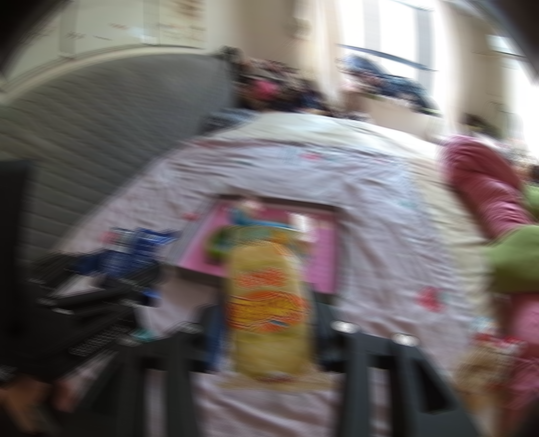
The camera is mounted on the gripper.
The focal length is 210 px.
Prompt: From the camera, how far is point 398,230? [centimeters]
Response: 41.0 cm

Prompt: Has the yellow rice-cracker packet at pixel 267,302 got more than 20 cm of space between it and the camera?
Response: No

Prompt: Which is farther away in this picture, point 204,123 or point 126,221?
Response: Point 204,123

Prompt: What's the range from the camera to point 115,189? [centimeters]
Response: 63.0 cm

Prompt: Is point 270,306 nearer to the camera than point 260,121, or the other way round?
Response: Point 270,306

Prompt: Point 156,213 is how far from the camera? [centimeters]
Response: 50.6 cm

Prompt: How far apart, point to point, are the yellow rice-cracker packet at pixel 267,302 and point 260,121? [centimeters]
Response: 140.1 cm

